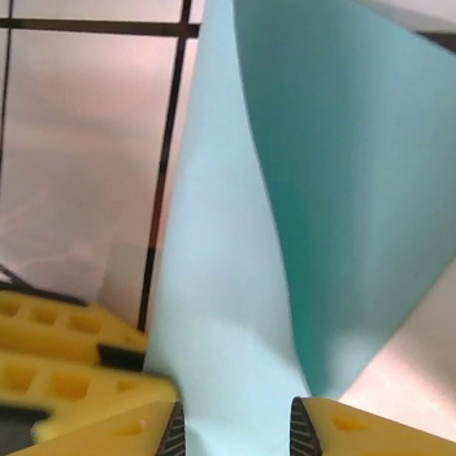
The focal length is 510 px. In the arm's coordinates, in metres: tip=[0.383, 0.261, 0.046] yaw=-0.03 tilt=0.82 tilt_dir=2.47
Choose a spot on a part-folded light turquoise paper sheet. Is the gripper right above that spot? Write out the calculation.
Part-folded light turquoise paper sheet: at (350, 148)
Spot straight below the gripper: (328, 386)
Error right in the image: about 0.007 m
Error up in the image: about 0.053 m
Image right, in the arm's axes = (cos(yaw), sin(yaw)) = (cos(-0.03), sin(-0.03)) = (1.000, -0.030)
Image up, in the arm's axes = (-sin(yaw), cos(yaw)) = (0.030, 1.000)
Move = error right * image right + error up * image up = 0.007 * (1.000, -0.030) + 0.053 * (0.030, 1.000) = (0.009, 0.053) m
New position = tip + move = (0.383, 0.261) + (0.009, 0.053) = (0.392, 0.314) m
Length of the move = sqrt(0.009^2 + 0.053^2) = 0.054 m
Lined up (within 0.02 m)? 0.054 >= 0.02, so no
